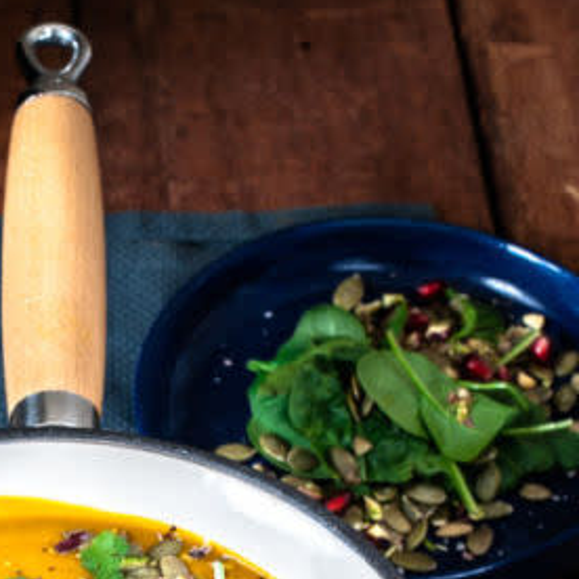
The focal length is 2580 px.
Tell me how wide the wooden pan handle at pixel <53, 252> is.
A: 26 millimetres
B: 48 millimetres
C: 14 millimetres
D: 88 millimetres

A: 26 millimetres

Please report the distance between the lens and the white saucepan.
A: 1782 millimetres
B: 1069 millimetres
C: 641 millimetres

C: 641 millimetres

